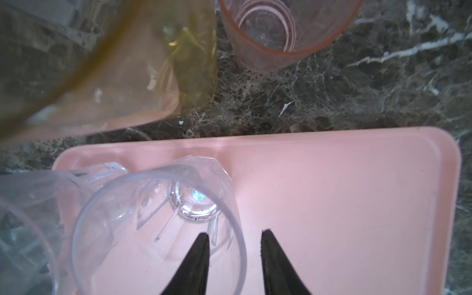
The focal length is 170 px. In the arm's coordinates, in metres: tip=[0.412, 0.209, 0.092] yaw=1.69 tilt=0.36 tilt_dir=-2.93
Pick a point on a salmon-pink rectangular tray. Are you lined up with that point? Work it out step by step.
Salmon-pink rectangular tray: at (351, 195)
Going straight down, the gripper lands at: (236, 191)
Offset right in the image ≈ 0.115 m
Offset up in the image ≈ -0.004 m
Image right, in the arm's axes = (cos(yaw), sin(yaw)) = (cos(1.69), sin(1.69)) = (-0.119, 0.993)
Image up, in the arm's axes = (-sin(yaw), cos(yaw)) = (-0.993, -0.119)
Move = offset right · image right + offset up · image up = 0.115 · (-0.119, 0.993) + (-0.004) · (-0.993, -0.119) = (-0.010, 0.115) m
Goal = tip + move = (0.412, 0.209) + (-0.010, 0.115) = (0.402, 0.324) m
Distance to move = √((-0.010)² + 0.115²) = 0.115 m
Lined up (within 0.02 m)? 0.115 ≥ 0.02, so no
